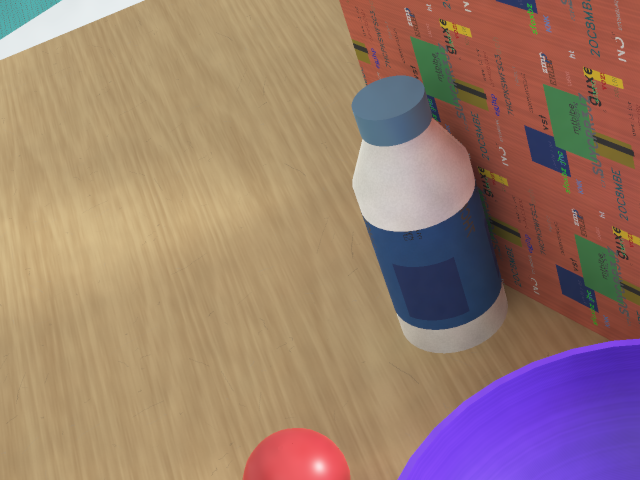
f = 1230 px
Depth to the bottle at pixel (425, 220), please. Use cm. Answer in a sentence.
It's 49.9 centimeters away.

Depth of the surface at (436, 169) from the viewer? Use cm. Answer in a sentence.
It's 49.3 centimeters away.

Check which of the surface at (465, 19) and the surface at (300, 237) is farther from the camera. Tell me briefly.
the surface at (300, 237)

